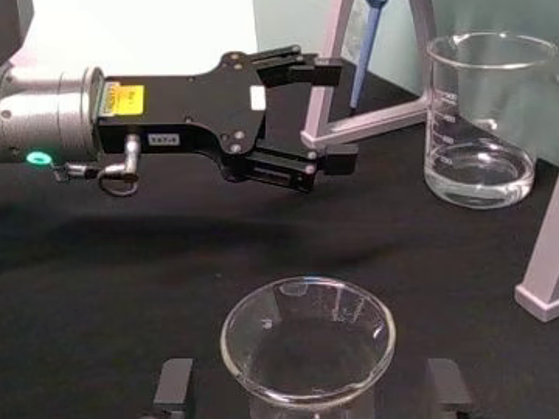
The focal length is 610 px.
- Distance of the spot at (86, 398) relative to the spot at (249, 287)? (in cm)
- 12.0 cm
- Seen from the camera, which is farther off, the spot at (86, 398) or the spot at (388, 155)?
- the spot at (388, 155)
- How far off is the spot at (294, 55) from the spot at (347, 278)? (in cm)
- 14.9 cm
